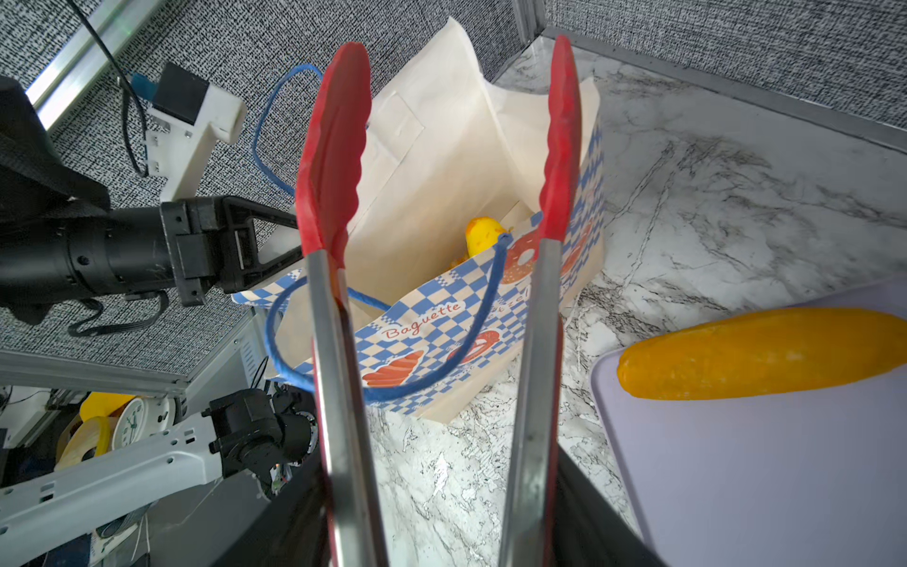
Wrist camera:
axial distance tip to the lavender tray seen at (761, 467) (cm) = 11.4
the lavender tray seen at (761, 467) up/down offset (gripper frame) (cm) = down 18.2
the lavender tray seen at (761, 467) side-to-side offset (cm) = right 28.7
